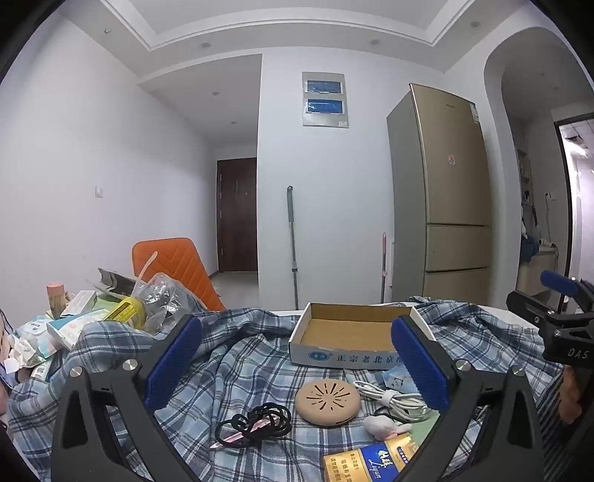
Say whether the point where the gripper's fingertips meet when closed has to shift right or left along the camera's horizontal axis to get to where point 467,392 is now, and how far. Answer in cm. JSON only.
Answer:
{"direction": "right", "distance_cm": 5.6}

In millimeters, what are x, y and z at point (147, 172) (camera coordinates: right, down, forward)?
(-1578, -815, 1934)

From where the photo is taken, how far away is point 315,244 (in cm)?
154.1

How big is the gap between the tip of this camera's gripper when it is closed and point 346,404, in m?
0.185

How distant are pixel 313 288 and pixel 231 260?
118.92 inches

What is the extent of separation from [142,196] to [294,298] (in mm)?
1813

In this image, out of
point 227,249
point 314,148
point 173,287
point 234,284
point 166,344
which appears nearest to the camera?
point 166,344

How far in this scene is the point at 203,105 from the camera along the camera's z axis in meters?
2.283

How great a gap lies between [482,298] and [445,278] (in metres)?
0.391

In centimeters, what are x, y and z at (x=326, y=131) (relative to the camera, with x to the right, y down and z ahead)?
(20.6, -83.6, 145.1)

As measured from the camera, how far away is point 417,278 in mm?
1166

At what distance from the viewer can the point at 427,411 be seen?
18.9 centimetres

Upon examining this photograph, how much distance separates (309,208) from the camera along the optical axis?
4.974 feet

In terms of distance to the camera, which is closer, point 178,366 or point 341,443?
point 178,366

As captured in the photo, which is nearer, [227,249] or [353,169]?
[353,169]

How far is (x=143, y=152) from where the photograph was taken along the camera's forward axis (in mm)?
1794

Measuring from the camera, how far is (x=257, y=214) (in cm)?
152.0

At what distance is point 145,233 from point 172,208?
671 millimetres

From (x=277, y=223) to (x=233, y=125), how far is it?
98.08 inches

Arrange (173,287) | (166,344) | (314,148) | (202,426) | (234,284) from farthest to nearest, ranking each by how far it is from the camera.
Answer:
(234,284) > (314,148) > (173,287) > (202,426) > (166,344)

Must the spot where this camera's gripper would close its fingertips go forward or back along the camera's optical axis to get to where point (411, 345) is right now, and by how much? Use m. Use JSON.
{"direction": "back", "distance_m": 0.045}

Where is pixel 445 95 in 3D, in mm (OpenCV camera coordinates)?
(891, -929, 915)

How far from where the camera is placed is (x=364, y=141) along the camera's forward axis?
1.453m

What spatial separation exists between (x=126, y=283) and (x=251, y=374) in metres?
0.413

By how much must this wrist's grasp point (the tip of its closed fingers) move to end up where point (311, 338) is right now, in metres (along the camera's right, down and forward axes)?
(0.028, 0.137, 0.288)

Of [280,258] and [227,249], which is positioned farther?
[227,249]

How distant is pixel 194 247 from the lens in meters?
0.999
